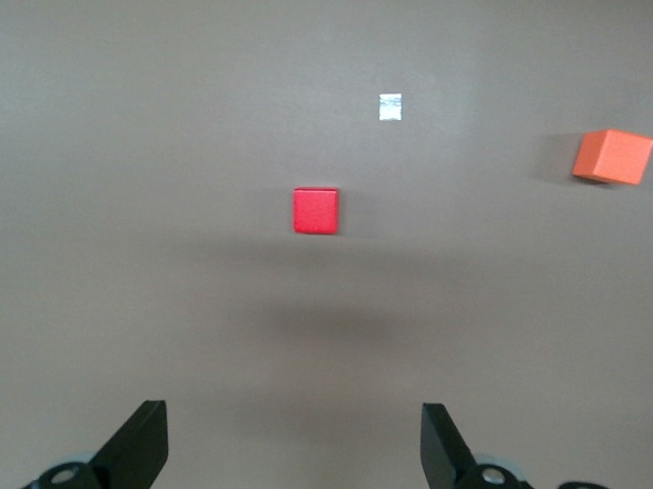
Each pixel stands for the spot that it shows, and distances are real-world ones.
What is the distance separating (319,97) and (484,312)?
32.8 cm

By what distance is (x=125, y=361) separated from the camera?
1.882 feet

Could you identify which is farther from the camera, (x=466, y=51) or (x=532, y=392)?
(x=532, y=392)

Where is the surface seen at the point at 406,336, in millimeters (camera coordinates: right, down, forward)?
(102, 116, 546)

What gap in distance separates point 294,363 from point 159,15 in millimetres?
449

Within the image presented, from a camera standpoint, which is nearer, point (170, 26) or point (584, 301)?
point (170, 26)

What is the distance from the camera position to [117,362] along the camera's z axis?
574 millimetres

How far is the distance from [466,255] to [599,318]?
0.184 metres

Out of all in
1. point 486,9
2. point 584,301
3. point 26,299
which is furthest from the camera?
point 26,299

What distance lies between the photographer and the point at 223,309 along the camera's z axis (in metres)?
0.552

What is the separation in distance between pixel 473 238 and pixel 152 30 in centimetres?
44.6

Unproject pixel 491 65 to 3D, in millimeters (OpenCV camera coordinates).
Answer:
(183, -200, 481)

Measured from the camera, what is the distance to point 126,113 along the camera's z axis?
511mm

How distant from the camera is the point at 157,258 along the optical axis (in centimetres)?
54.4

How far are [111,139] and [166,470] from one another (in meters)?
0.458

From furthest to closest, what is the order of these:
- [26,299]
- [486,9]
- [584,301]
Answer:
1. [26,299]
2. [584,301]
3. [486,9]

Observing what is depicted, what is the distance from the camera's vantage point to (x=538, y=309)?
531 mm

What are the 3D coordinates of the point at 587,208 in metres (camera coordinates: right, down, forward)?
(0.307, -0.042, 0.505)

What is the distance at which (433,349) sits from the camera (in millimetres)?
548

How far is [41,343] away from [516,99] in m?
0.677

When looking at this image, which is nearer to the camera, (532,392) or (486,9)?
(486,9)

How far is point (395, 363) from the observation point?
0.554m

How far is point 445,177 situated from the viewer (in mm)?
507
